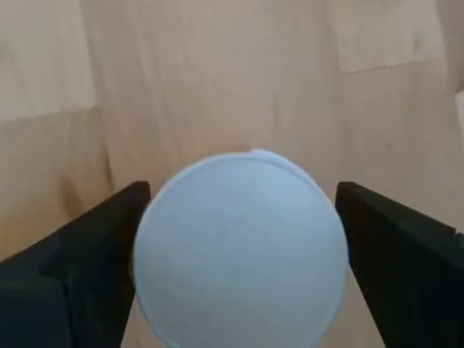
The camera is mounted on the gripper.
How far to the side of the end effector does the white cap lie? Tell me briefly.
0.4 cm to the left, more or less.
